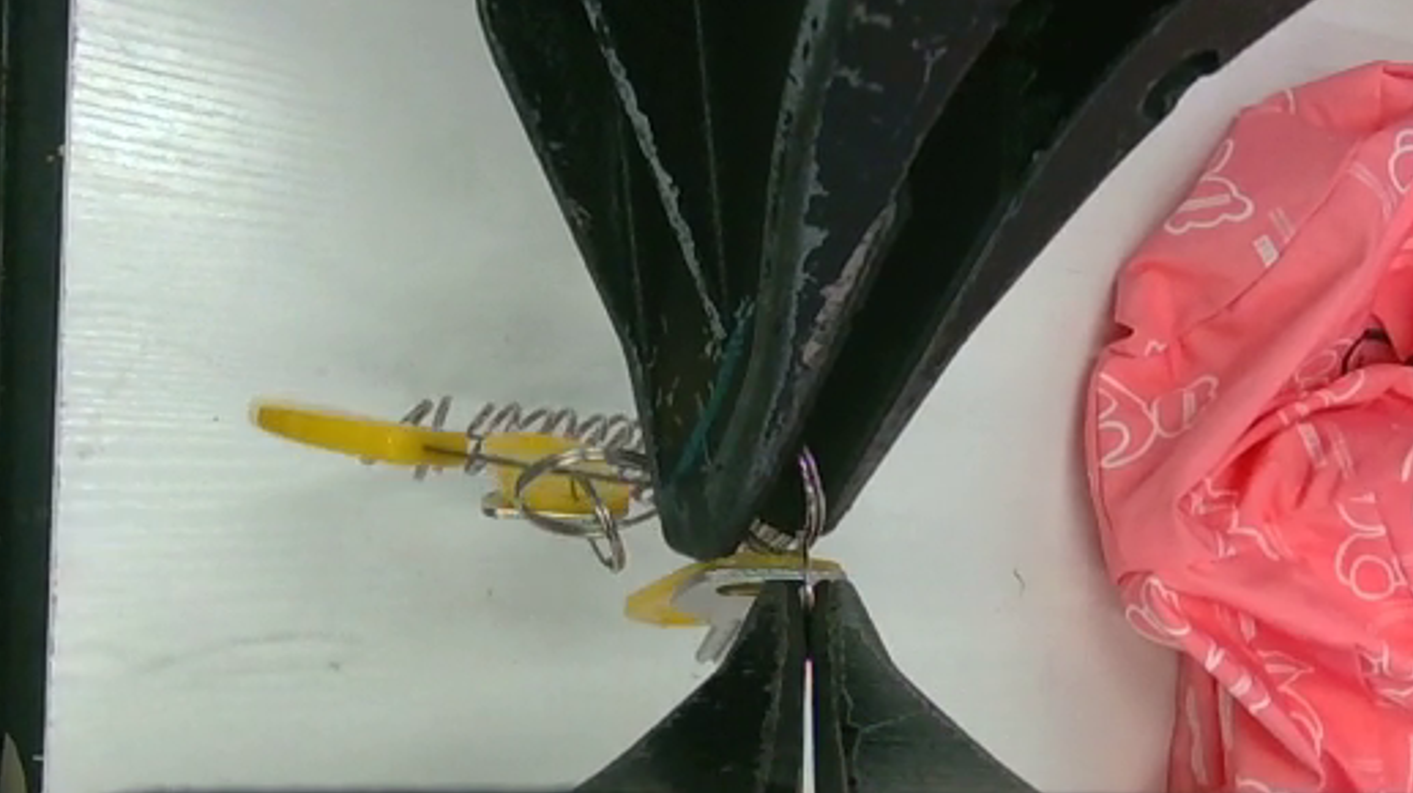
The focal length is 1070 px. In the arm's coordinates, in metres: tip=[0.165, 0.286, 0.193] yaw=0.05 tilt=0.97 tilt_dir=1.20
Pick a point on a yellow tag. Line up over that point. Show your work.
Yellow tag: at (362, 436)
Going straight down, the gripper lands at: (485, 518)
Error right in the picture ≈ -0.034 m
Error up in the picture ≈ 0.024 m
Picture right, in the arm's axes = (cos(yaw), sin(yaw)) = (cos(0.05), sin(0.05)) = (0.999, 0.050)
Picture up, in the arm's axes = (-sin(yaw), cos(yaw)) = (-0.050, 0.999)
Move = error right × picture right + error up × picture up = -0.034 × (0.999, 0.050) + 0.024 × (-0.050, 0.999) = (-0.035, 0.022) m
New position = tip + move = (0.165, 0.286) + (-0.035, 0.022) = (0.130, 0.308) m
Length of the move = √((-0.035)² + 0.022²) = 0.041 m
Lined up before moving (within 0.02 m)? 0.041 ≥ 0.02, so no
